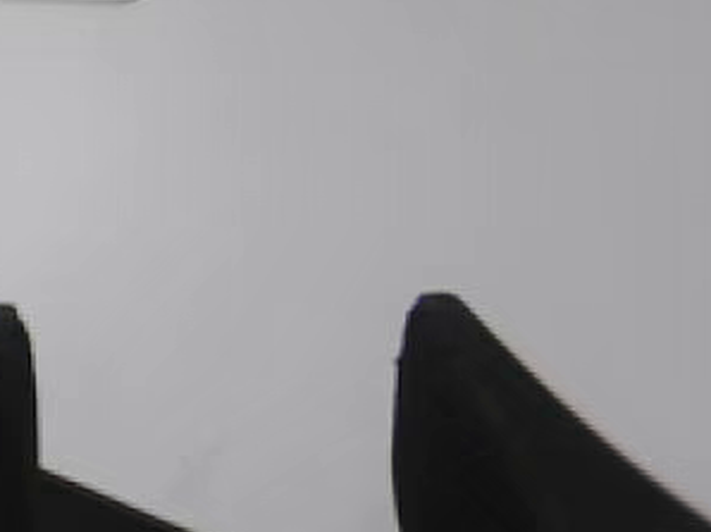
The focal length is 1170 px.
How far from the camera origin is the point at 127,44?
0.35m

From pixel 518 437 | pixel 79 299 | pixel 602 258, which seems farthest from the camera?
pixel 602 258

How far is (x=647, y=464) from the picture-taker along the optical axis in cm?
33.6

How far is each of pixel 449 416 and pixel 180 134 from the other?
258 millimetres

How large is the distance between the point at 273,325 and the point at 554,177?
98mm

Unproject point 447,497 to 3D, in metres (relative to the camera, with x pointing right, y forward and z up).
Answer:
(0.008, 0.106, -0.020)

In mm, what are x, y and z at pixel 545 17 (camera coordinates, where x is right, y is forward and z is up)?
(61, 381, 80)

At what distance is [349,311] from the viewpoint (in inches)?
13.29

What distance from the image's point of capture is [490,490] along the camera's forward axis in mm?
93

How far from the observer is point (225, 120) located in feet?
1.15

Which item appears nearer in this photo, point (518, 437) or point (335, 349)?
point (518, 437)

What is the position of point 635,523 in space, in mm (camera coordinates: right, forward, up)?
(19, 84, -17)

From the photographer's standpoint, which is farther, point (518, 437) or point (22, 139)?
point (22, 139)

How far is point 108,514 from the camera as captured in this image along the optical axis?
12.39 inches

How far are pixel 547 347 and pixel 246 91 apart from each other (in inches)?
4.57

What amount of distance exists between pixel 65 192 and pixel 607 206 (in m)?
0.16

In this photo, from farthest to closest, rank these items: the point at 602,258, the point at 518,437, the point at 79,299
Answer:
1. the point at 602,258
2. the point at 79,299
3. the point at 518,437

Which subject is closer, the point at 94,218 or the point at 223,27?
the point at 94,218

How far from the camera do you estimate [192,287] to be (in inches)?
13.10

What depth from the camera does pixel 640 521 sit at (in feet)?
0.28

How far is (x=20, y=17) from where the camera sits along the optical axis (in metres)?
0.35

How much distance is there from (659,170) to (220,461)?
160 mm

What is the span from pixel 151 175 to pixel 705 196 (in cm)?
16.7
